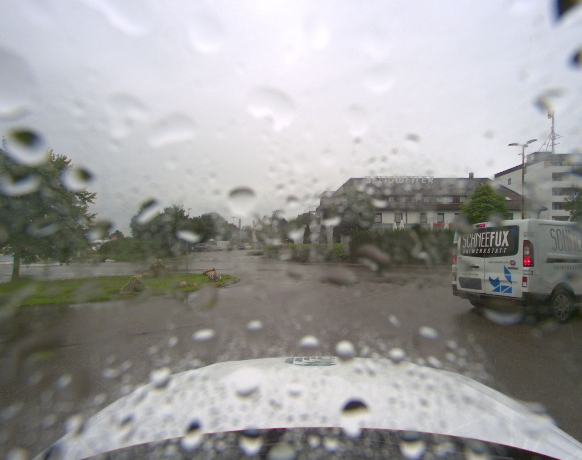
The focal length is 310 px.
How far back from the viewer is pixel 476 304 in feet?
22.1

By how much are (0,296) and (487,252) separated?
12096 millimetres

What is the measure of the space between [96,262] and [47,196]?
2599 centimetres

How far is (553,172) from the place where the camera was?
58.0 meters

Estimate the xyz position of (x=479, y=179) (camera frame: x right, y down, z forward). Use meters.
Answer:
(31.62, -8.32, 50.16)

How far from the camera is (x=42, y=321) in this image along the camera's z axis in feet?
39.3

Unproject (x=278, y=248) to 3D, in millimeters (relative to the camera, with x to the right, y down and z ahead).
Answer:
(-1305, 2102, 34391)

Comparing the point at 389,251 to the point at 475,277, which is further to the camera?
the point at 389,251

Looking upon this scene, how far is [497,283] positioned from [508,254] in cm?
59

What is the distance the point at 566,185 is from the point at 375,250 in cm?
5734

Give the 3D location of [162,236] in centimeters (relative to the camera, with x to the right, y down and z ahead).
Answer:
(-1483, 84, 3674)

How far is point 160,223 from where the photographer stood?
1428 inches

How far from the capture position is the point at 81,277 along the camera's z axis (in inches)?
731

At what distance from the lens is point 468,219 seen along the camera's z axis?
24834mm

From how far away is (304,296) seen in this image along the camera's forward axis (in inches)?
353

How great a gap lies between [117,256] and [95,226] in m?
23.4

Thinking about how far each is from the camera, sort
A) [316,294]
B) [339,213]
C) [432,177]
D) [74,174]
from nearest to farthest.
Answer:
1. [316,294]
2. [74,174]
3. [339,213]
4. [432,177]

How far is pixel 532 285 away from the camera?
5300 mm

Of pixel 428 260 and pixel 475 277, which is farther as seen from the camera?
pixel 428 260

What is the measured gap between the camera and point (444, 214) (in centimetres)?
4595

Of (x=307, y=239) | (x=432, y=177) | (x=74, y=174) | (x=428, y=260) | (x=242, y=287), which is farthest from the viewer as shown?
(x=432, y=177)

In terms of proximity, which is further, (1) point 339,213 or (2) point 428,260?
(1) point 339,213

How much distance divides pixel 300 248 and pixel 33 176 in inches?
803
